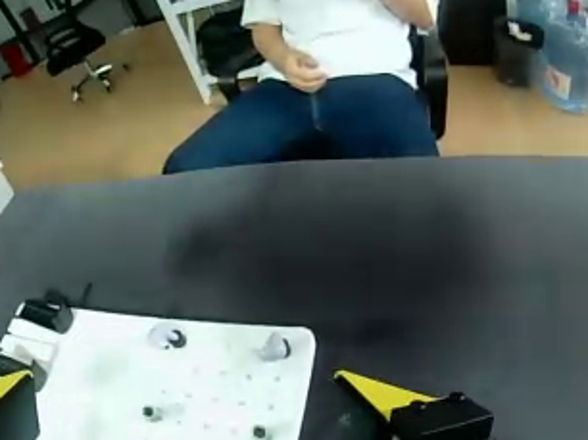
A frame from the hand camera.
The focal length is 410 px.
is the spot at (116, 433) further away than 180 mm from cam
yes
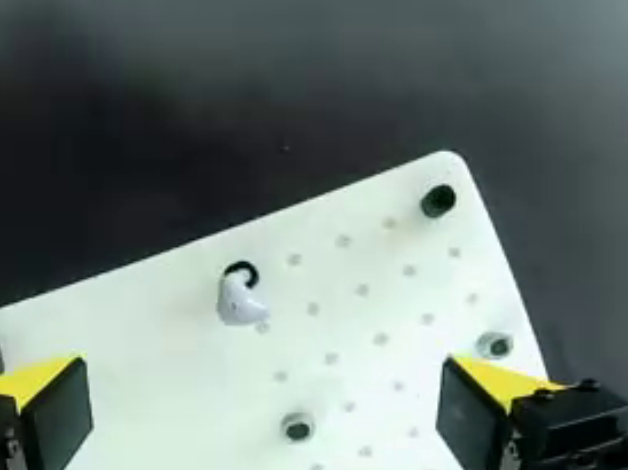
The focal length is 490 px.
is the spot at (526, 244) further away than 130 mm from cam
yes
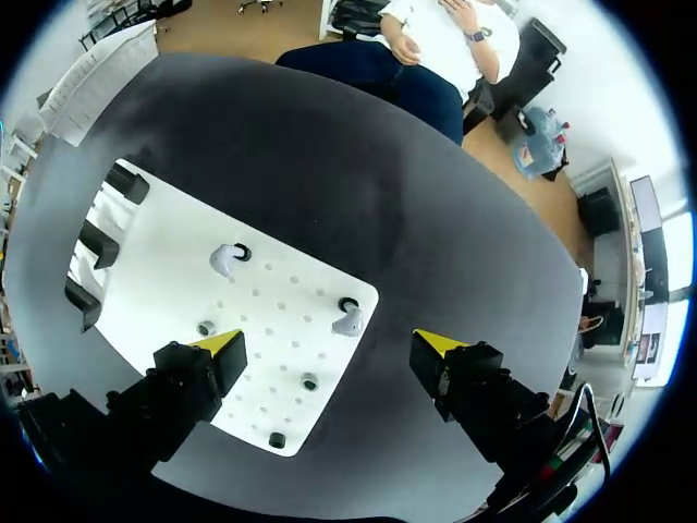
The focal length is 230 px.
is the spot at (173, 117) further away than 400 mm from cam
no
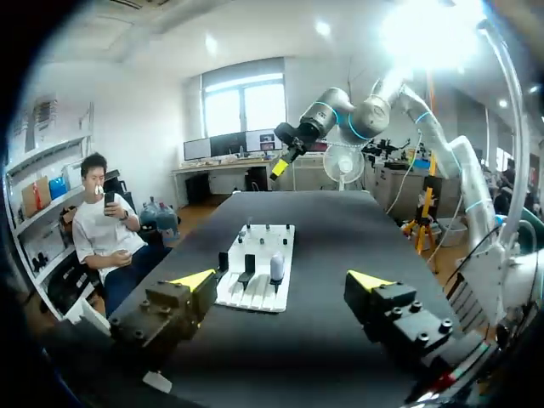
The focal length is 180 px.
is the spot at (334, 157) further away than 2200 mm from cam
no
